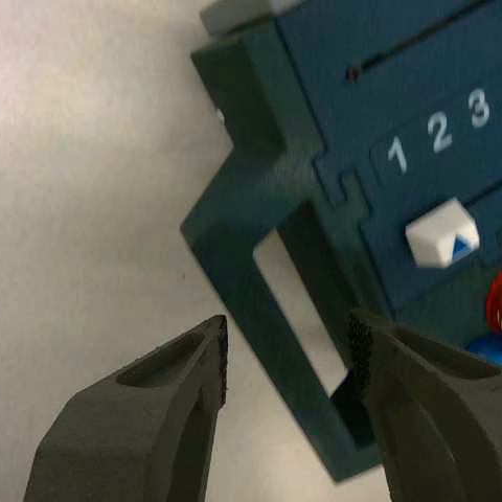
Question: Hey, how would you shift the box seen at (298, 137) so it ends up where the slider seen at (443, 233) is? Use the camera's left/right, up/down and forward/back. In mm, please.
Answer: Right by 44mm, down by 26mm, forward by 10mm.

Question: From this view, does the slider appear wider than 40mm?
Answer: No.

